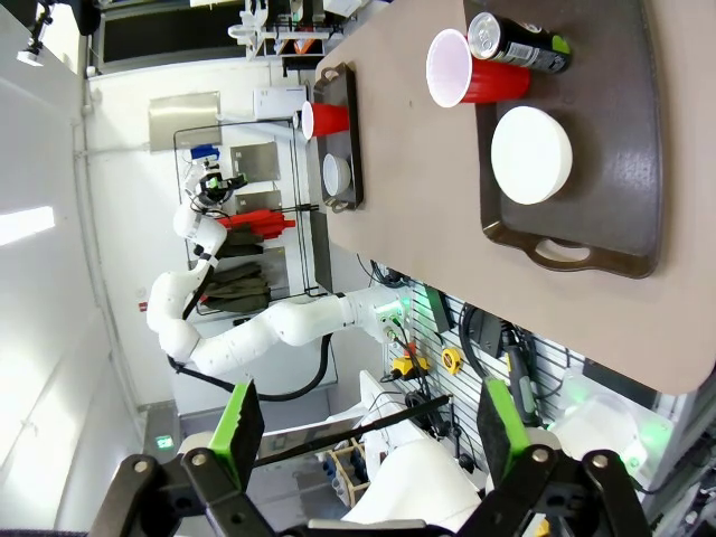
the spot at pixel [73, 318] distance from viewpoint = 296.8 cm.
the spot at pixel [388, 251] distance from viewpoint = 94.4 cm.
the spot at pixel [459, 264] distance from viewpoint = 68.8 cm.
the spot at pixel [135, 344] distance from viewpoint = 413.3 cm.
the spot at pixel [144, 172] distance from viewpoint = 370.6 cm.
